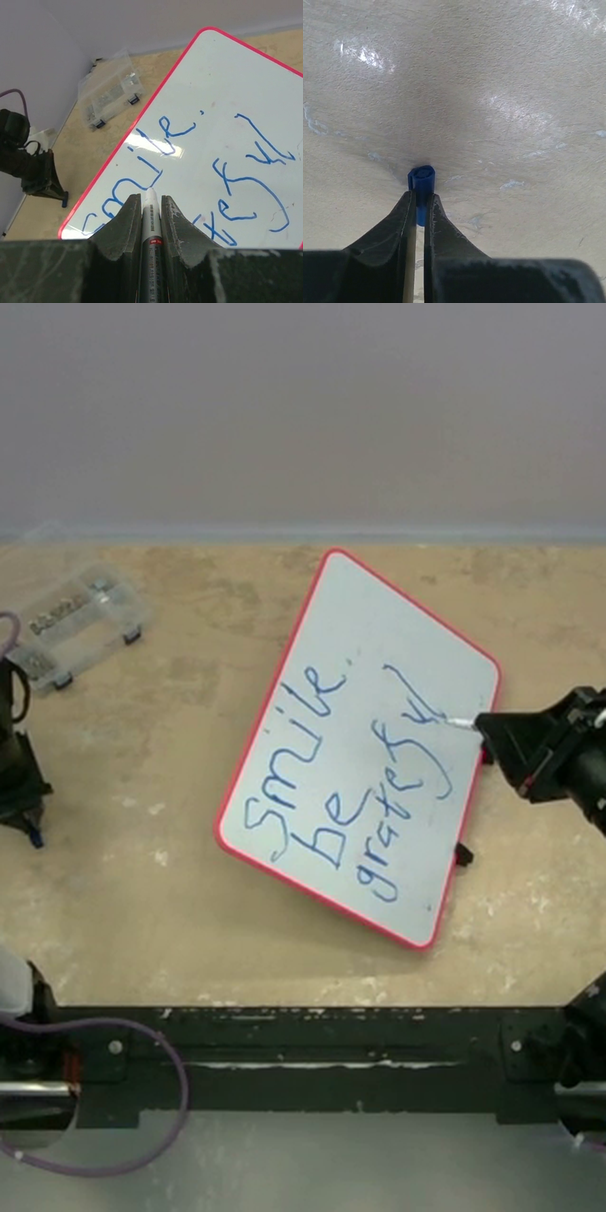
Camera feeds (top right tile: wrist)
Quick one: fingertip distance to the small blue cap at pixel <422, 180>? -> About 1.2cm
